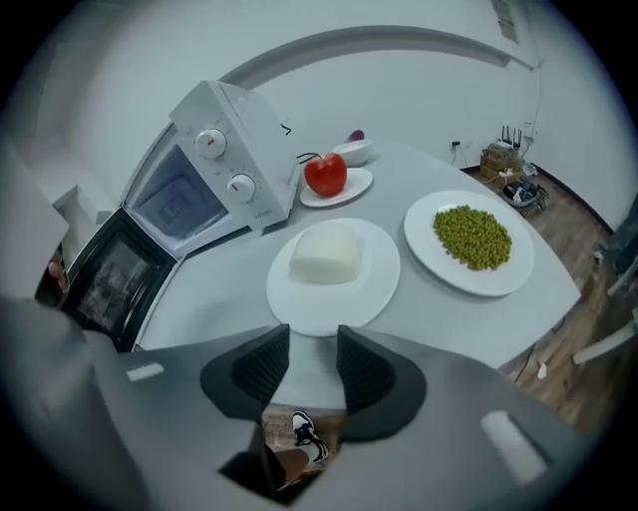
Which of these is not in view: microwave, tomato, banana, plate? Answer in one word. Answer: banana
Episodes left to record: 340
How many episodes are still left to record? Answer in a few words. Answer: 340 episodes
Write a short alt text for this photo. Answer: Gripper facing plated foods beside a microwave
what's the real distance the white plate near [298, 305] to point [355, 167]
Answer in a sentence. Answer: It comes to 354 millimetres.
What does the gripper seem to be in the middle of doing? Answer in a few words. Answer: handling food near an open microwave
